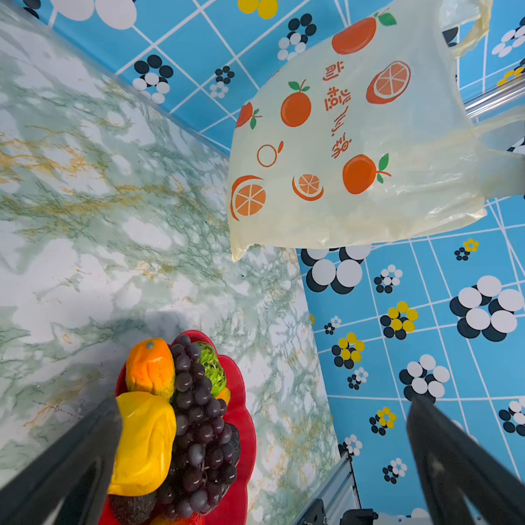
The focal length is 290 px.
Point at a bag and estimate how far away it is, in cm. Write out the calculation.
Position in the image: (362, 159)
Opposite edges: (338, 33), (451, 229)
Apparent size = √((451 − 338)² + (229 − 33)²) = 226 px
Actual size ≈ 23.0 cm
Distance from the camera = focal length × actual size / apparent size = 290 × 23.0 / 226 = 29.5 cm
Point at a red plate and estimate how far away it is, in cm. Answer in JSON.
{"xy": [231, 509], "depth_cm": 37.3}
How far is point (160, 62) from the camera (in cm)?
51.7
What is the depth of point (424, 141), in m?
0.27
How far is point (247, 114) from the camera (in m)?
0.37
